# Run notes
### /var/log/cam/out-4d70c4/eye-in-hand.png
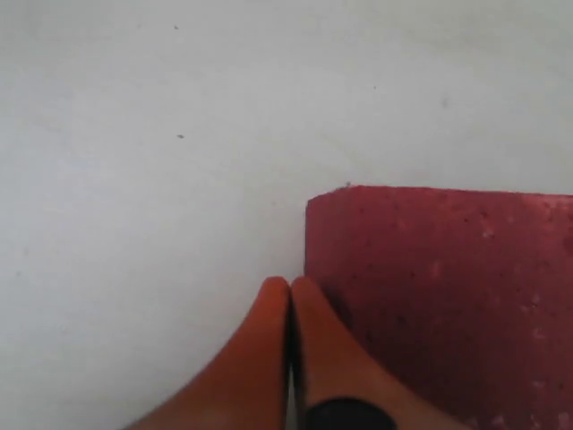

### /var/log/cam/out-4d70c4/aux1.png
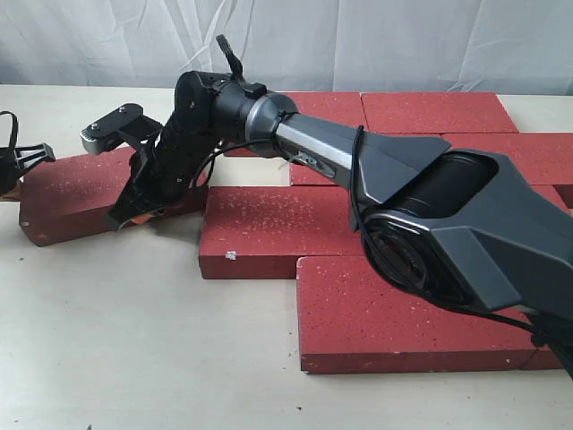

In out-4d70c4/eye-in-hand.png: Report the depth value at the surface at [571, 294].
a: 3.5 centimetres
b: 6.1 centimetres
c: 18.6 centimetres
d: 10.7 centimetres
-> d
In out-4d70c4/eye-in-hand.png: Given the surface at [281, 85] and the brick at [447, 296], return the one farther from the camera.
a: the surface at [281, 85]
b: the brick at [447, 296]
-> a
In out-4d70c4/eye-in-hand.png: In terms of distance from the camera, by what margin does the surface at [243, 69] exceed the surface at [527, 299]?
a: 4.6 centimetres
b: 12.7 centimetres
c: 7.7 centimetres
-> a
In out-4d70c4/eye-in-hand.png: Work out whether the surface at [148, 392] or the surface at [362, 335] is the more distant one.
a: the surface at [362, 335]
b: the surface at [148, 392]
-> b
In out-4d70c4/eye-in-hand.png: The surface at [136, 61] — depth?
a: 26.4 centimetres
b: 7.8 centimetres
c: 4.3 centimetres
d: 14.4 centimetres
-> d
